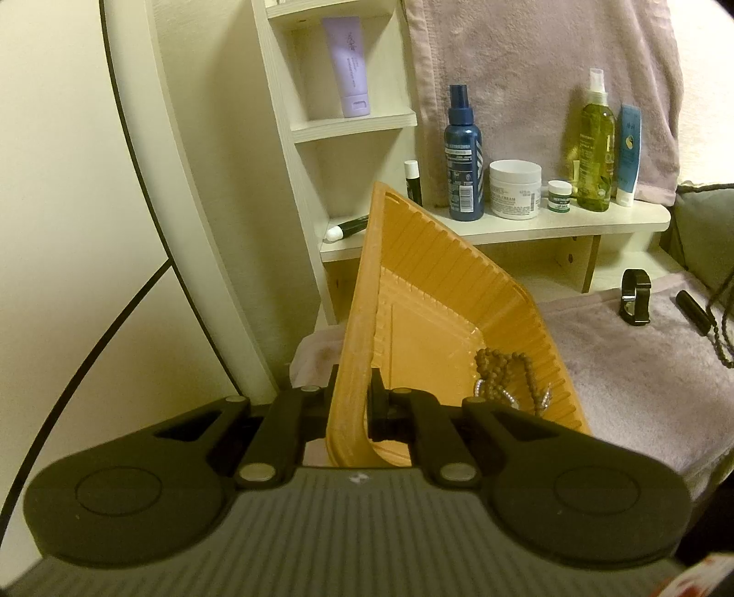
what is distance between the point at (80,306) and the lilac cloth at pixel (642,367)
Answer:
About 24.1 inches.
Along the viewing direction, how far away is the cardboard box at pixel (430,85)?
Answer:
No cardboard box visible.
What's the z-distance of the point at (338,414) from the camera?
Answer:
About 3.7 inches.
Measure the straight-line distance from the point at (264,28) to the point at (63,293).
Answer:
About 13.1 inches.
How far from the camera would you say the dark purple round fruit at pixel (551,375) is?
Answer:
Not in view.
